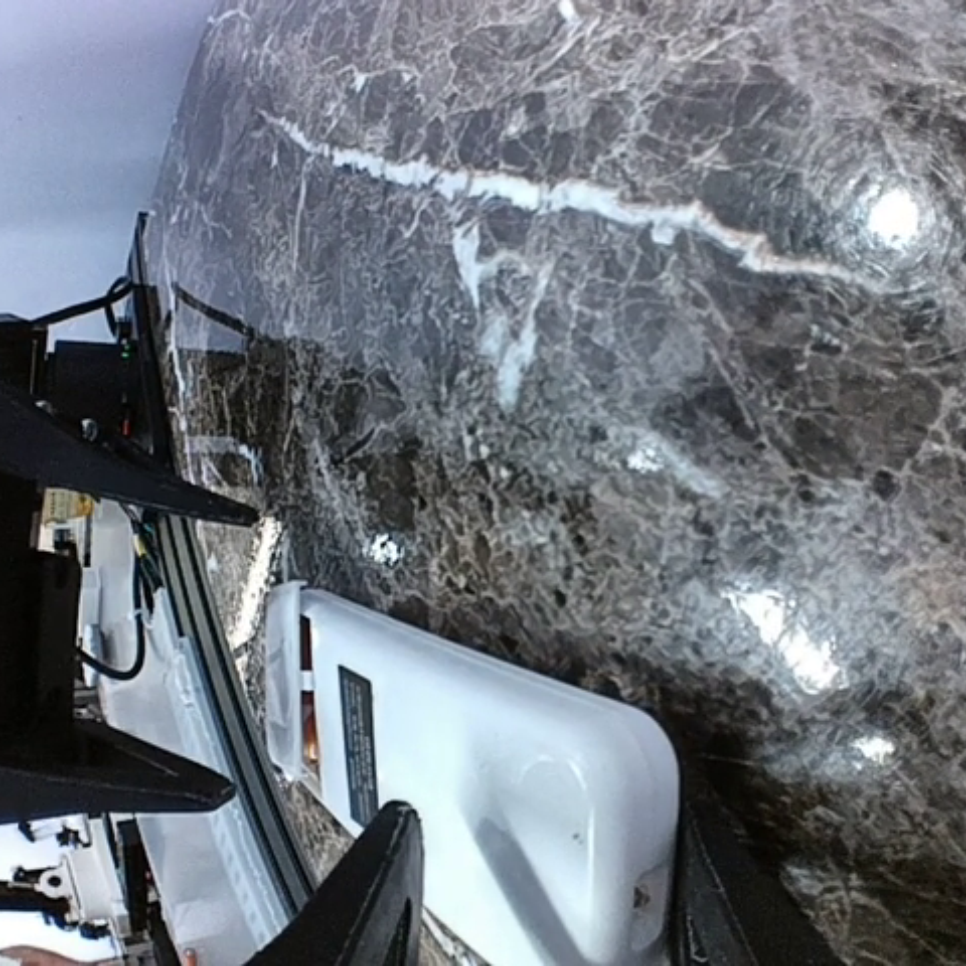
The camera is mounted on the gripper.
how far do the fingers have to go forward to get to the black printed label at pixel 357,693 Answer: 0.039 metres
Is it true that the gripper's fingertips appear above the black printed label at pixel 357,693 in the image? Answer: no
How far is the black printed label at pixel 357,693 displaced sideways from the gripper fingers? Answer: left: 0.039 metres
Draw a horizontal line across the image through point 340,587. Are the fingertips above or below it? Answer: below
